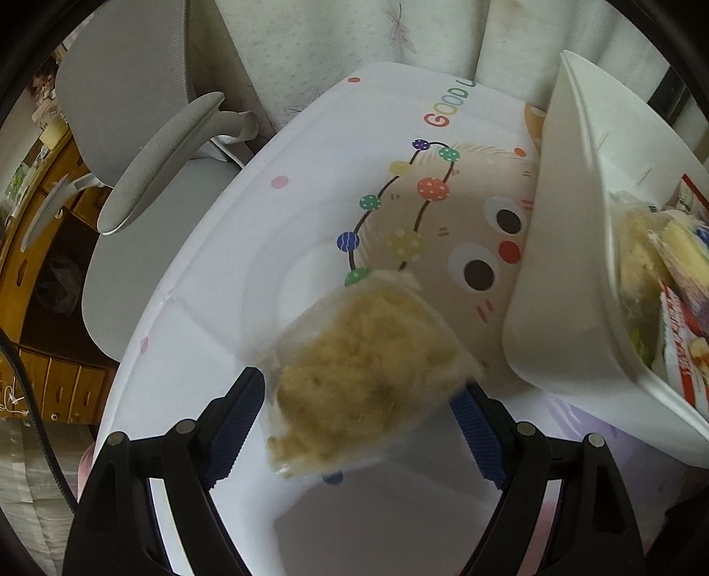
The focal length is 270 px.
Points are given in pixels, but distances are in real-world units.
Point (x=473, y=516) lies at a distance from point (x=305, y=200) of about 20.7 cm.
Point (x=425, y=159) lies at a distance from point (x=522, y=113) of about 13.6 cm.
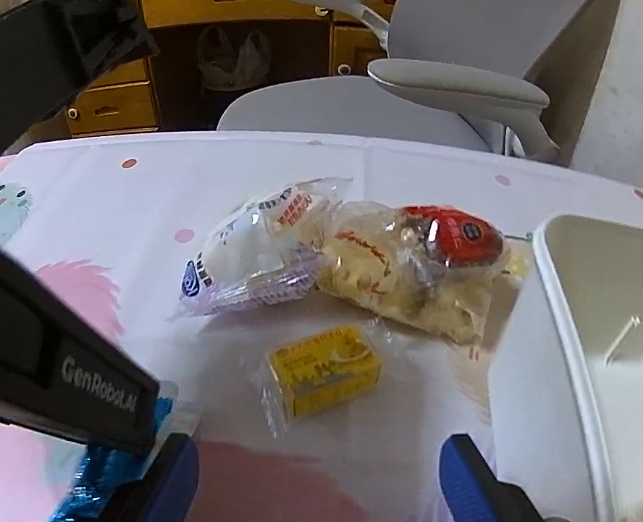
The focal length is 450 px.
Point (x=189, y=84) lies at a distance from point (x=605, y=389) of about 149.5 cm.
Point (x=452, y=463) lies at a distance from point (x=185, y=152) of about 31.2 cm.
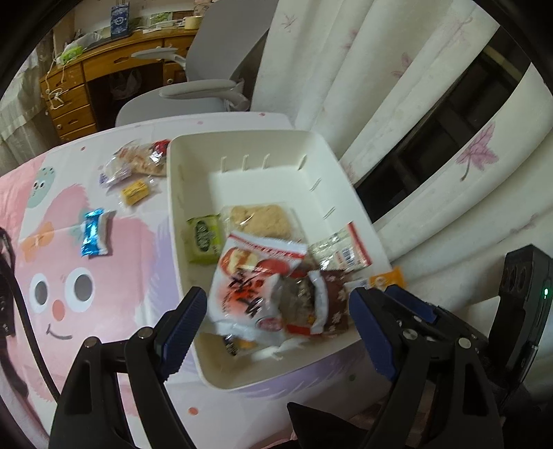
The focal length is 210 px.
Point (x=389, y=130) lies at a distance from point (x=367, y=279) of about 20.1 cm.
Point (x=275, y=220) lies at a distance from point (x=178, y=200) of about 14.1 cm.
